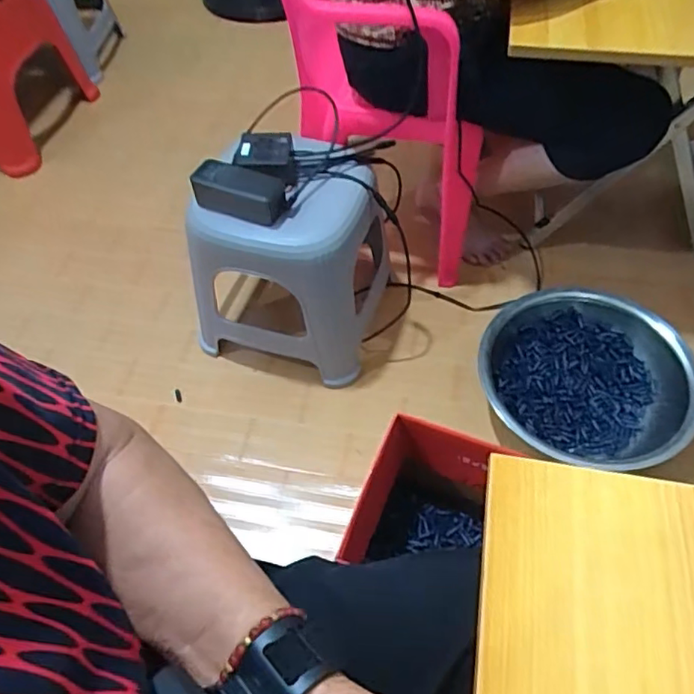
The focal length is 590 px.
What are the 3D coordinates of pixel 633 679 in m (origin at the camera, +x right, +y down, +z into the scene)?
(0.163, 0.189, 0.338)

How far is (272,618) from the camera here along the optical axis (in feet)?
0.97

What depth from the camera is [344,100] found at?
3.333 ft

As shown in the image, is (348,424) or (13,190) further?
(13,190)

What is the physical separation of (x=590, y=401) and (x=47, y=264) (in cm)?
114.1

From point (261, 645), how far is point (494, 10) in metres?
0.86

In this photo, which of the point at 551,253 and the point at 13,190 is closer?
the point at 551,253

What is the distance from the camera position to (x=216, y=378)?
1.07 meters

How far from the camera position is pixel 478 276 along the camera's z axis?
1.22 metres

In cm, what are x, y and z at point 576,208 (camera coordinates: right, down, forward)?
(42.7, -25.9, 110.7)

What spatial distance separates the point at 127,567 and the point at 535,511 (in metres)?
0.26

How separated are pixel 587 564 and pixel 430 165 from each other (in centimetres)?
95.1

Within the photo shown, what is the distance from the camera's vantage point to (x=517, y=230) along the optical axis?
1.19 m

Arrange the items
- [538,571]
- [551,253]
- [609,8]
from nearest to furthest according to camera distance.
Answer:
[538,571]
[609,8]
[551,253]

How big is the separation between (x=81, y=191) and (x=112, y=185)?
90 mm

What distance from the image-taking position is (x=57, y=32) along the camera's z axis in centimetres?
155.6

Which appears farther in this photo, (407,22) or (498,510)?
(407,22)

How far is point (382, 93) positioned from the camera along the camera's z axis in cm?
98.4

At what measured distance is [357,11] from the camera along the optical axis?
83.1 cm

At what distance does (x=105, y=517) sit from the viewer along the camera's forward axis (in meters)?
0.32

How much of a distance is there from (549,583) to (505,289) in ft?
2.77

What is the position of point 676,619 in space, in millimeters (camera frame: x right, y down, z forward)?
(196, 162, 354)

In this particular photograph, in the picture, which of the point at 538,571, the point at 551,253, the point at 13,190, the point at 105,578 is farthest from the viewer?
the point at 13,190
